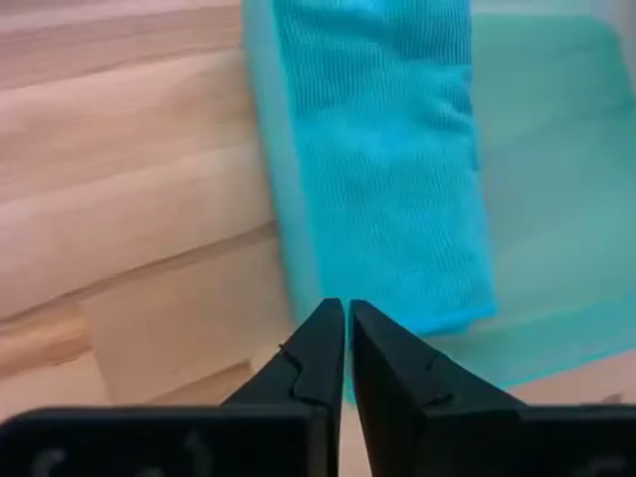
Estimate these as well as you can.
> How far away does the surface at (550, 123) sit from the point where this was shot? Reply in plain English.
Close to 234 mm.
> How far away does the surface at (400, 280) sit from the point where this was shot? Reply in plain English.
Close to 168 mm.
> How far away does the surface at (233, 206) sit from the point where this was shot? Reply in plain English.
Close to 176 mm.
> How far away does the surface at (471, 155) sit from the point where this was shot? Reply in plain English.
Close to 185 mm.
